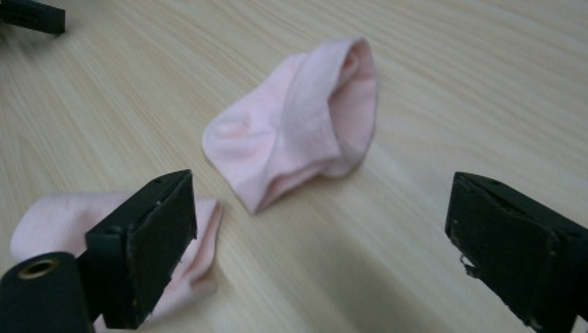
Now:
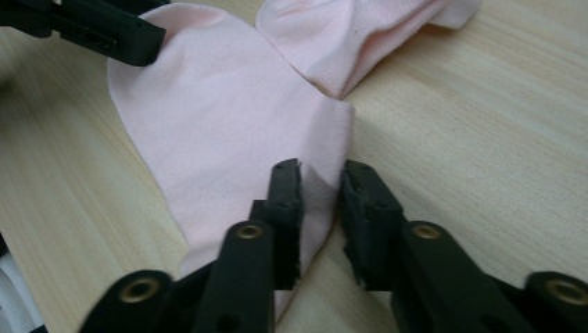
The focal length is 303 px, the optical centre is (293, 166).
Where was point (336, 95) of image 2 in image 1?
[252, 211]
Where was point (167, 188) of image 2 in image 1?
hidden
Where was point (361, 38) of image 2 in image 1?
[270, 177]
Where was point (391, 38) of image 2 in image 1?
[292, 179]
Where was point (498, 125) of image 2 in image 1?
[360, 254]
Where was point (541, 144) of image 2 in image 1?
[385, 274]
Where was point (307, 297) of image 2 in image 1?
out of view
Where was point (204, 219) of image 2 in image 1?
hidden
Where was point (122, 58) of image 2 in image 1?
moved
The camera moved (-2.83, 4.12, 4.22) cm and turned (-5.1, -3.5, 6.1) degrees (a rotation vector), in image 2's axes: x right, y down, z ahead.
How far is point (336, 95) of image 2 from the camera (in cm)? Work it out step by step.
Same point in image 1: (252, 211)
Lens distortion: small
With the camera's turn undone = (252, 211) rotated by (5.1, 3.5, -6.1) degrees = (274, 187)
Shift in y = 187 - 95 = 92 px
Pixels from centre = 187 - 166 = 21 px
Depth = (focal length * move down - pixels from centre * move ahead) / shift = (303 * 4.12 - 21 * 4.22) / 92 = (1248.36 - 88.62) / 92 = 1159.74 / 92 = 12.6 cm
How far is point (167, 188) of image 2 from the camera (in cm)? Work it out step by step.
Same point in image 1: hidden, so can't triangulate
Estimated depth ~ 13.8 cm
